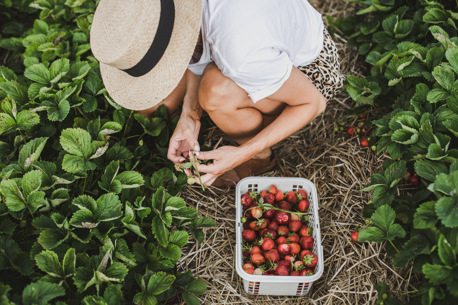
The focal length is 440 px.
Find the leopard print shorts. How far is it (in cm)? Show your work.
Location: (326, 69)
Opposite edges: (325, 28), (328, 102)
Size in pixels = sqrt((328 - 325)**2 + (102 - 28)**2) = 74 px
True size ~ 22.7 cm
Distance = focal length * true size / size in pixels = 440 * 22.7 / 74 = 135.0 cm
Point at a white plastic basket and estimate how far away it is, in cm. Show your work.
Location: (313, 222)
Opposite edges: (275, 177), (280, 295)
Size in pixels = sqrt((280 - 275)**2 + (295 - 177)**2) = 118 px
True size ~ 34.8 cm
Distance = focal length * true size / size in pixels = 440 * 34.8 / 118 = 129.8 cm
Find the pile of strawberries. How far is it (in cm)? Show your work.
Location: (277, 233)
Opposite edges: (269, 187), (285, 274)
Size in pixels = sqrt((285 - 269)**2 + (274 - 187)**2) = 88 px
True size ~ 27.1 cm
Distance = focal length * true size / size in pixels = 440 * 27.1 / 88 = 135.5 cm
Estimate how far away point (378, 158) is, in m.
1.50
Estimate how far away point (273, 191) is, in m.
1.43
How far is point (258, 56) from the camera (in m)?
1.07
